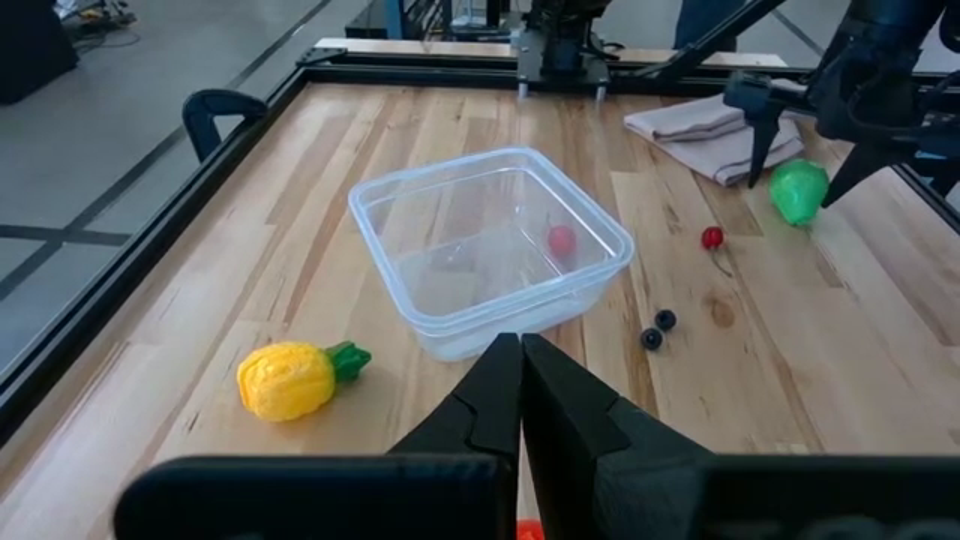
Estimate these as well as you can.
For alignment with the cherry at (713, 237), the direction of travel is right.
